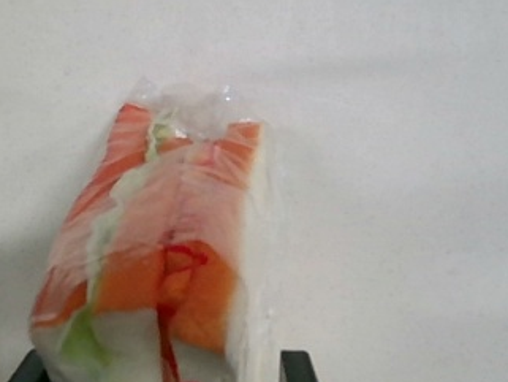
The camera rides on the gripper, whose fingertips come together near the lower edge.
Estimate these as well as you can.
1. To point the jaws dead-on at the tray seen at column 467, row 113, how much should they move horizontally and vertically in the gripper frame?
Right 10.9 centimetres / up 6.7 centimetres
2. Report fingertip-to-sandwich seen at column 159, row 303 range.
5.7 centimetres
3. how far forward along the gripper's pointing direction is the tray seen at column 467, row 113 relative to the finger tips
8.5 centimetres
